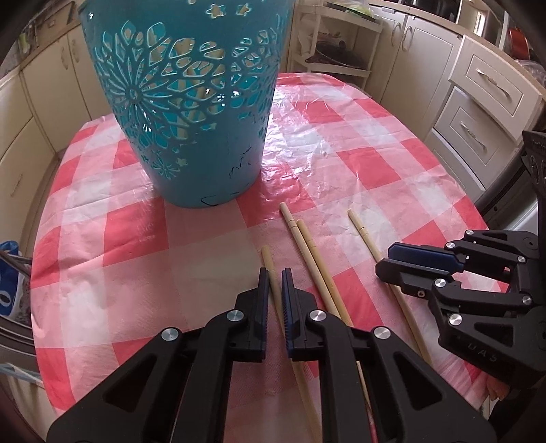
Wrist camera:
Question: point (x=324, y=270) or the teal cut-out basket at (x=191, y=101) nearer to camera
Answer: The teal cut-out basket at (x=191, y=101), I think.

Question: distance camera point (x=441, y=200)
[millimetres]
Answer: Around 182 mm.

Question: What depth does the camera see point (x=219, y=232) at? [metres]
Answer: 0.144 m.

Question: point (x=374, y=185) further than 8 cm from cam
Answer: Yes

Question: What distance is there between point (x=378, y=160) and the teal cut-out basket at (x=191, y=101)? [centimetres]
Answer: roughly 20.0 cm

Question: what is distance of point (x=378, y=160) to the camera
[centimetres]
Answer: Roughly 20.4 cm.

